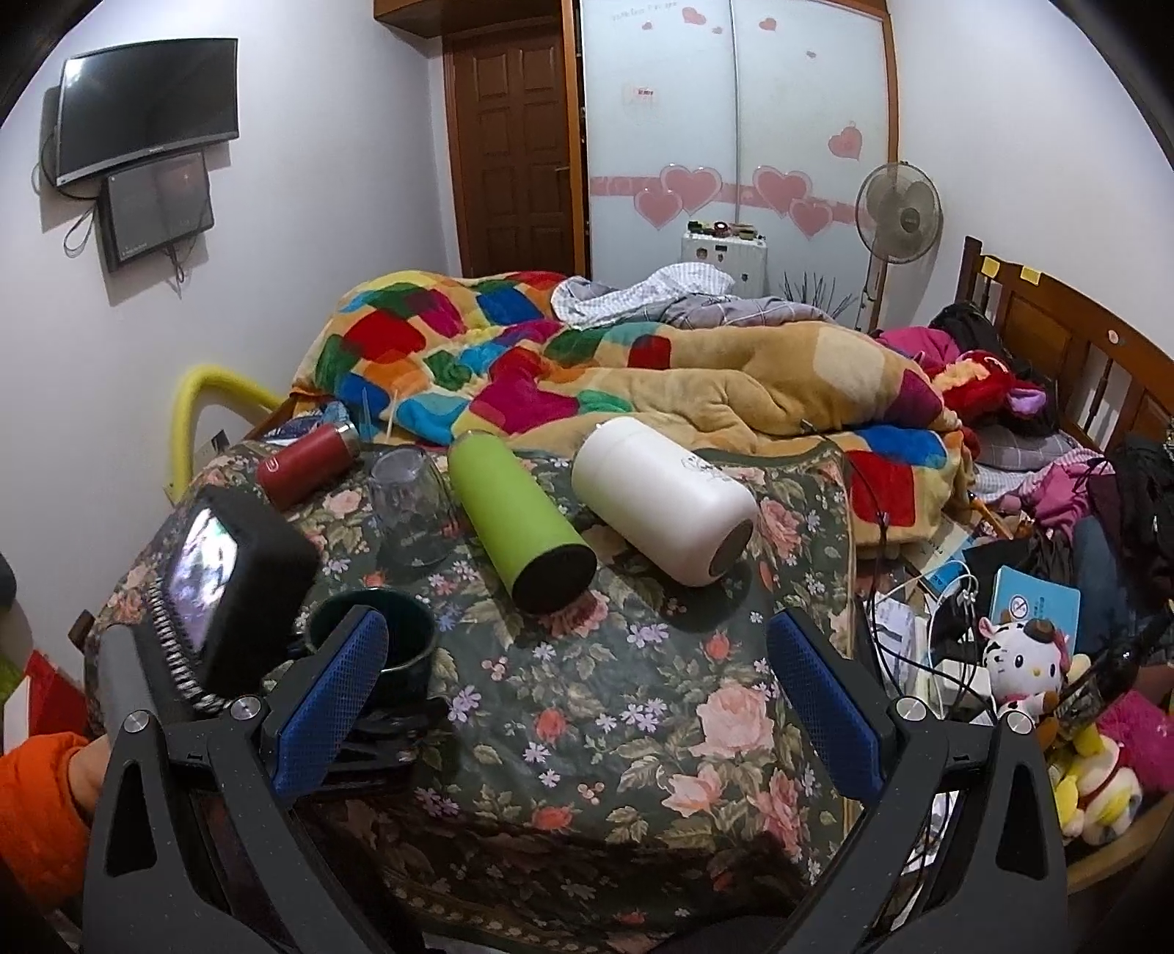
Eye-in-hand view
**Question:** Would the dark green cup at (401, 684) get closer to the centre if the camera's view shifted left?
**Answer:** Yes

**Question:** Which would a tape measure from the camera show a bigger reading for, the white bottle at (690, 518) or the fan at (899, 203)?
**Answer:** The fan

**Question:** Keeping the dark green cup at (401, 684) visible while masking the white bottle at (690, 518), from which side of the image should a card slide in: left or right?
**Answer:** Right

**Question:** To widen the gap between the white bottle at (690, 518) and the fan at (899, 203) by nudging only the fan at (899, 203), which side of the fan at (899, 203) do you touch, left or right, in the camera's view?
**Answer:** Left

**Question:** When painting this scene from back to front, would the dark green cup at (401, 684) be painted before the fan at (899, 203)?
**Answer:** No

